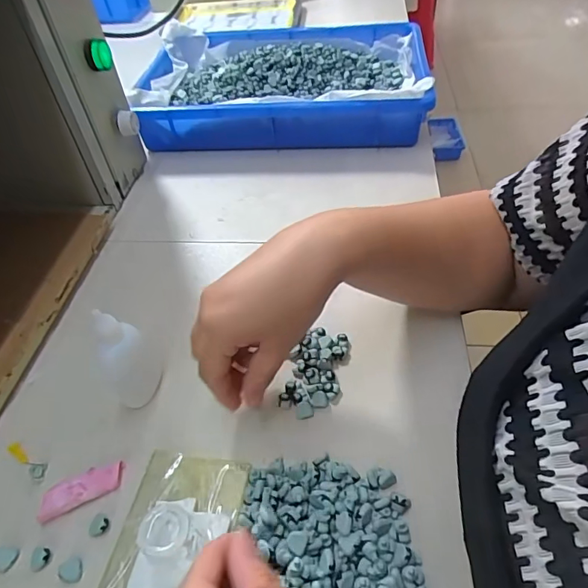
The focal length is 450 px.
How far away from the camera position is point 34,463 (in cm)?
31.4

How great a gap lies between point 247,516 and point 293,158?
41.5 cm

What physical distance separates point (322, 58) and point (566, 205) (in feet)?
1.633

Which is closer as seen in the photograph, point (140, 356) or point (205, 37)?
point (140, 356)

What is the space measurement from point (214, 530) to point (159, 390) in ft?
0.364

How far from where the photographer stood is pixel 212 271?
0.427 meters

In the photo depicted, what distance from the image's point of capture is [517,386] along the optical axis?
22.1 cm

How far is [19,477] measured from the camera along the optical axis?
0.308 m

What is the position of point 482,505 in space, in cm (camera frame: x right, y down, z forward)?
(9.0, 10.1, 21.8)

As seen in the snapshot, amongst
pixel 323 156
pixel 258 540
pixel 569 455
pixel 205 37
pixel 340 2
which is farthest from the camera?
pixel 340 2

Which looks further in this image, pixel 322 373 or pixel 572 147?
pixel 322 373

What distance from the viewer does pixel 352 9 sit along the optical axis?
101.2 centimetres

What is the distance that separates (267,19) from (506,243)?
782mm

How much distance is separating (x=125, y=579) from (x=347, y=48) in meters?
0.684

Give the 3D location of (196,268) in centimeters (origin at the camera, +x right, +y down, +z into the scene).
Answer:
(-9.3, -2.4, 43.2)

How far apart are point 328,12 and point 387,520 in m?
1.035

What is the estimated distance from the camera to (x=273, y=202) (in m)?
0.511

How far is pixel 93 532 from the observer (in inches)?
11.03

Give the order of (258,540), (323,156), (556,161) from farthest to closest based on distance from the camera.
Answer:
(323,156) > (556,161) > (258,540)

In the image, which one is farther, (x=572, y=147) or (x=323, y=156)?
(x=323, y=156)

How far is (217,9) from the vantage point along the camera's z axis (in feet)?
3.070

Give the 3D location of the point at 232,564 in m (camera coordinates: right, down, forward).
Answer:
(-0.027, 0.119, 0.199)

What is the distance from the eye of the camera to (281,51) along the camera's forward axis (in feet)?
2.161
